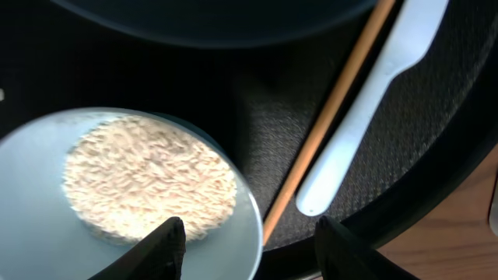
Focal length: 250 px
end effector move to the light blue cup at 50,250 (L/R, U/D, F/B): Left: 0.102 m, then down: 0.035 m, then forward: 0.020 m.
